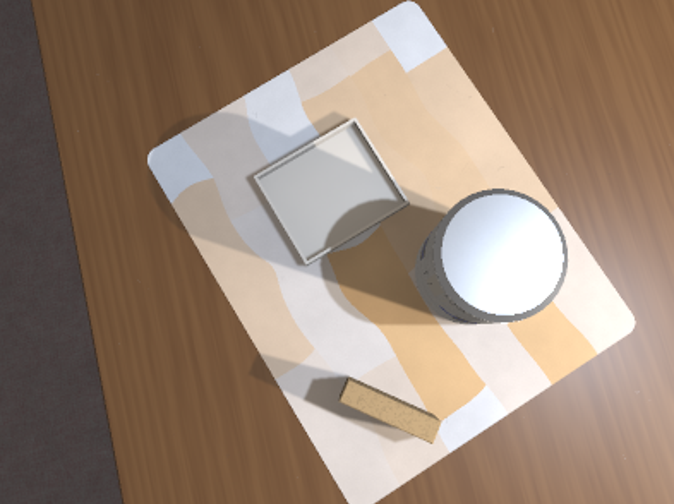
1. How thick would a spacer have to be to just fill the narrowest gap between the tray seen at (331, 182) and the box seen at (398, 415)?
81mm
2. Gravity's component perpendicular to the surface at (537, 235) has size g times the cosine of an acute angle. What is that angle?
0°
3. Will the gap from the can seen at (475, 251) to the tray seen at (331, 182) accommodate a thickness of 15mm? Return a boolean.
true
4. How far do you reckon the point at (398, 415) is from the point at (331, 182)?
167mm
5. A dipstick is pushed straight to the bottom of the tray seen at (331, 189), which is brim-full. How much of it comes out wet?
9mm
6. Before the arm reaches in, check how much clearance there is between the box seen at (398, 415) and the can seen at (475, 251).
62mm
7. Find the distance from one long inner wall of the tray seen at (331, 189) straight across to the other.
69mm
